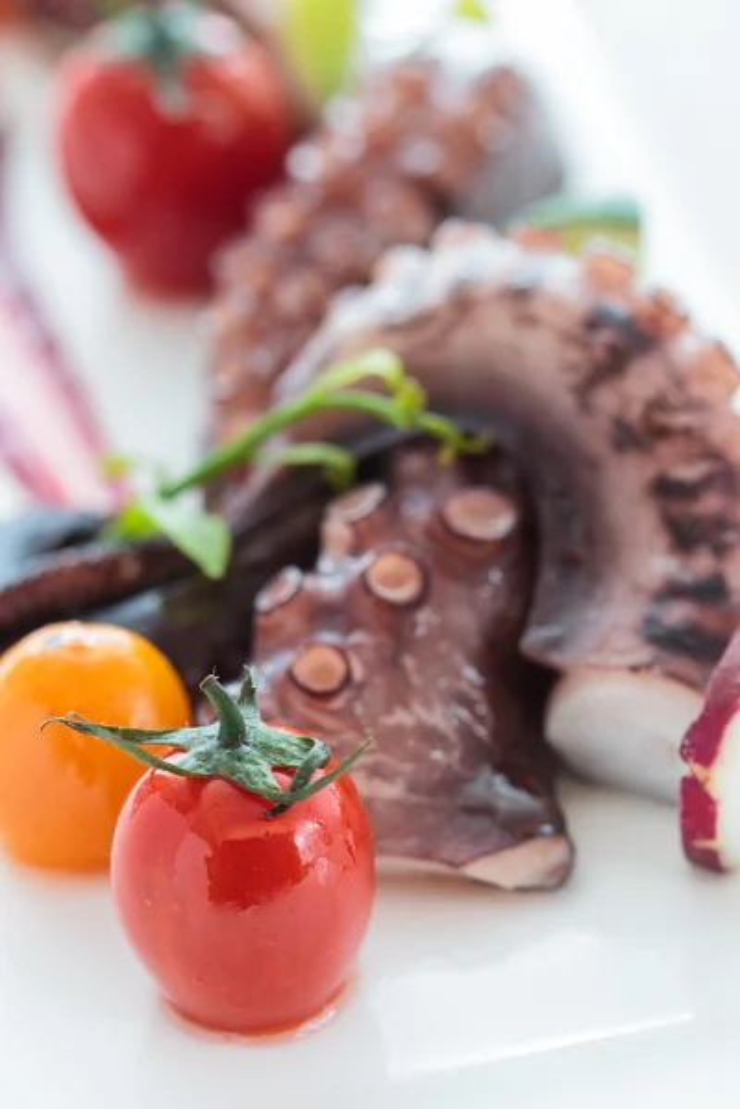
Question: Measured from the camera, is the green herb leaf at (313, 453) farther than the glossy tomato at (245, 897)? Format: JSON
Answer: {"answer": true}

Question: Report the depth value at the tomato stem at (230, 749). Report lengths in millimeters. Roughly is fine. Format: JSON
Answer: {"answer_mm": 233}

Question: Depth of the octopus tentacle at (424, 668) from the viewer in millimeters? Roughly is fine. Format: JSON
Answer: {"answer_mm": 267}

